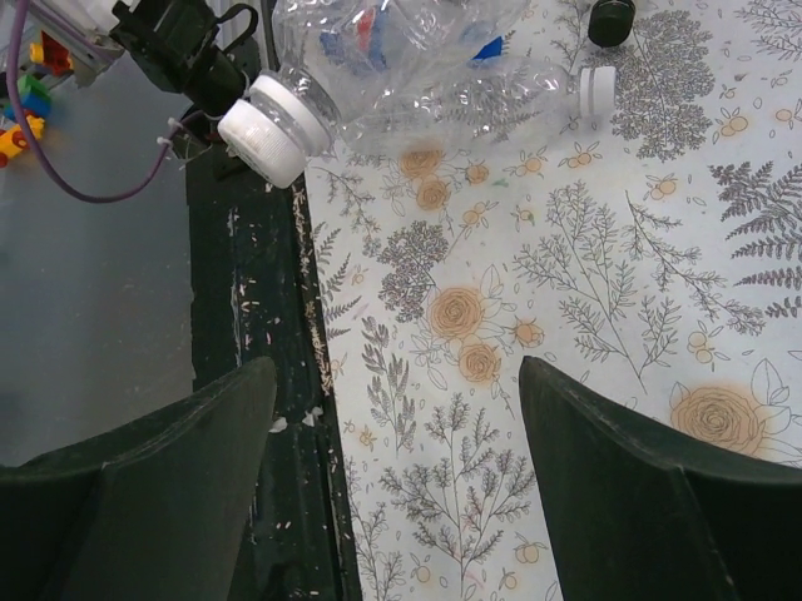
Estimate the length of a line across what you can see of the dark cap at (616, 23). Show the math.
True size ≈ 2.9 cm
Opposite edges: (589, 23), (632, 23)
Apparent size = 632 - 589 = 43 px
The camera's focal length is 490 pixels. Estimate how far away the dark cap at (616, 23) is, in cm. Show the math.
Depth = focal length × true size / apparent size = 490 × 2.9 / 43 = 33.0 cm
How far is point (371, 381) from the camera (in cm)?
36.7
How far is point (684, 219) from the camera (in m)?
0.312
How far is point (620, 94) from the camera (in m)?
0.361
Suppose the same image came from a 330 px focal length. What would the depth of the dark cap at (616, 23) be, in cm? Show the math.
Depth = focal length × true size / apparent size = 330 × 2.9 / 43 = 22.3 cm
